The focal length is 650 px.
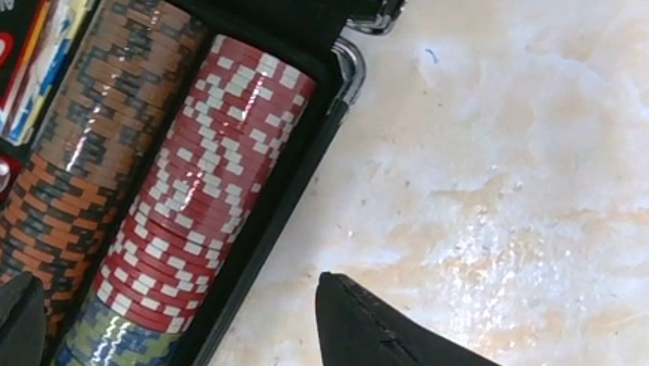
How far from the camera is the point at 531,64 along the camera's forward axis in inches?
10.31

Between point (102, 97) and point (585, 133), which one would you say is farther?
point (585, 133)

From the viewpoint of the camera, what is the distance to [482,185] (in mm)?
263

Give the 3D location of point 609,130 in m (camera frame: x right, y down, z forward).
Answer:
(0.103, -0.019, 0.263)

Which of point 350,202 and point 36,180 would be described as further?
point 350,202

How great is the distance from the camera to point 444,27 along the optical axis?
26.1 cm

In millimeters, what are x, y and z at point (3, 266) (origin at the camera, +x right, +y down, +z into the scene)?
(-115, 30, 216)

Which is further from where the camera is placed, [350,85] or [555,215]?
[555,215]

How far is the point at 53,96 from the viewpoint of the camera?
0.770 feet

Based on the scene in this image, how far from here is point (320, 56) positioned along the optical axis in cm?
22.6

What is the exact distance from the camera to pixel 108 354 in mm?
217

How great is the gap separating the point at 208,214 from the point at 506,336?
12.8 centimetres

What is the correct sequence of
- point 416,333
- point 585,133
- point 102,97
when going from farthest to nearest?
point 585,133 → point 102,97 → point 416,333

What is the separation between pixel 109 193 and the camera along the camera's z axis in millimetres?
224

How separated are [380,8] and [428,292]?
11.6 cm

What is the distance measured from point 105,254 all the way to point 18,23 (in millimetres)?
92

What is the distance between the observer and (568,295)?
0.265m

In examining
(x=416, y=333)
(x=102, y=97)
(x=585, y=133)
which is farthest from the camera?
(x=585, y=133)

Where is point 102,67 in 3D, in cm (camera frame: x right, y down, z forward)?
(-7.6, -4.0, 21.4)

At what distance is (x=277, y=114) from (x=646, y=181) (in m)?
0.142

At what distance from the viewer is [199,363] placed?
234 mm

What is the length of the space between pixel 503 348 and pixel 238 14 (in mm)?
163
